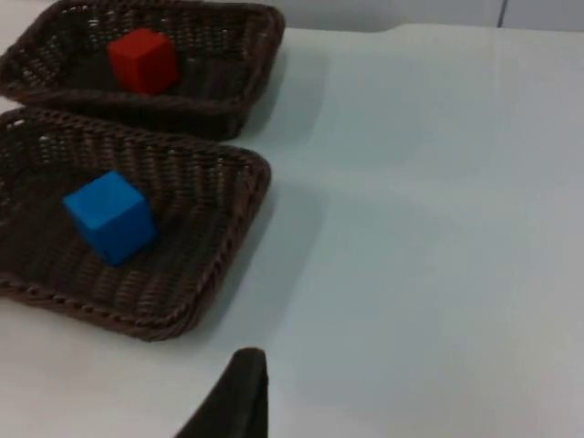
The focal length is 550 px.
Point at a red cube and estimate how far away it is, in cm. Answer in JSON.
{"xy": [142, 57], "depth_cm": 58.9}
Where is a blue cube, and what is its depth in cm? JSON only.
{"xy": [110, 212], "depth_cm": 45.2}
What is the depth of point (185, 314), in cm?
39.1
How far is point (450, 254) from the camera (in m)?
0.484
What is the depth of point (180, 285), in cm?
46.3
